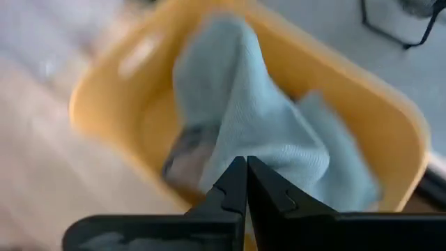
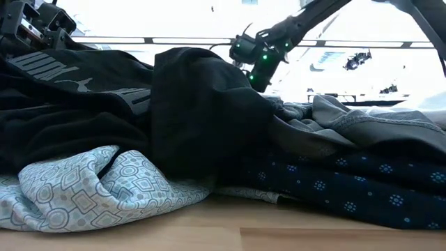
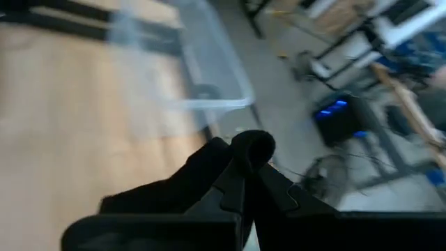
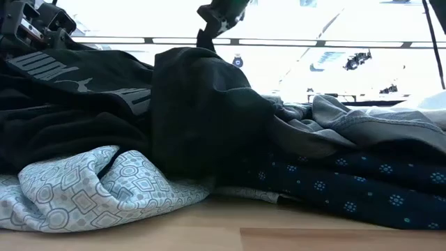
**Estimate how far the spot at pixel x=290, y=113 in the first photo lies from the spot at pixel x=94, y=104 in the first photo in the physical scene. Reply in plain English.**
As the crow flies, the spot at pixel x=94, y=104 in the first photo to the spot at pixel x=290, y=113 in the first photo is 5.4 inches.

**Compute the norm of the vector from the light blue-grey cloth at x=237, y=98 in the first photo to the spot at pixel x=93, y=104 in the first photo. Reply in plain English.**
The light blue-grey cloth at x=237, y=98 in the first photo and the spot at pixel x=93, y=104 in the first photo sit about 4.0 inches from each other.

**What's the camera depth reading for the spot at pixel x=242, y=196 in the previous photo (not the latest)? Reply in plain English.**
The photo places the spot at pixel x=242, y=196 in the previous photo (not the latest) at a depth of 2.6 inches.

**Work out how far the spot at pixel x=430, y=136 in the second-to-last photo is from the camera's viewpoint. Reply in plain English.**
The spot at pixel x=430, y=136 in the second-to-last photo appears at a camera distance of 81.7 inches.

